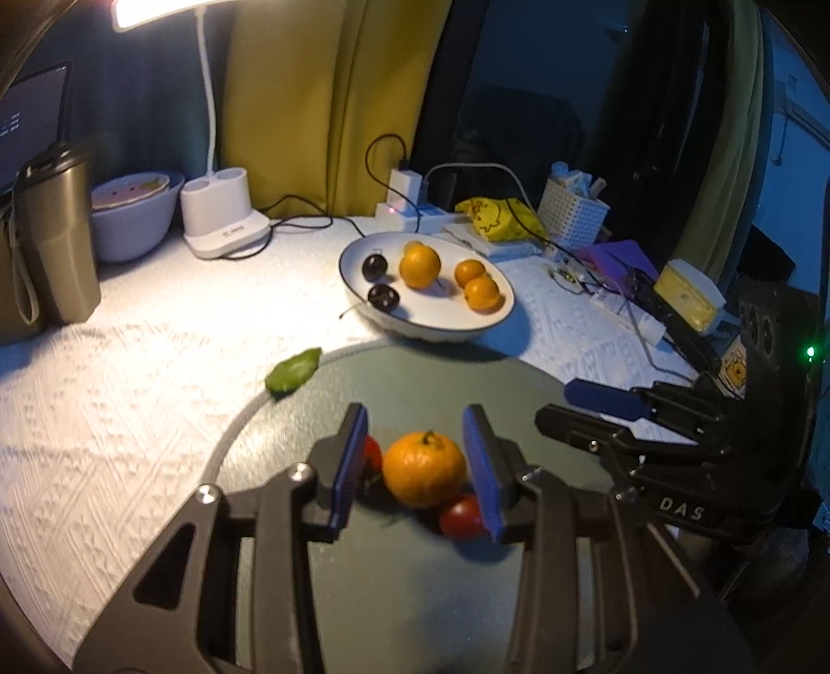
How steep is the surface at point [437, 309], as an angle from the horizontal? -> 3°
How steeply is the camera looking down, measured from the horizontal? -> 40°
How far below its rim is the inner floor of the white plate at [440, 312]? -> 0.9 inches
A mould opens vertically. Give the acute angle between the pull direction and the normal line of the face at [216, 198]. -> 87°
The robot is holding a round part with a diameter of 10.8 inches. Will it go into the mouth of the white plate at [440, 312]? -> no
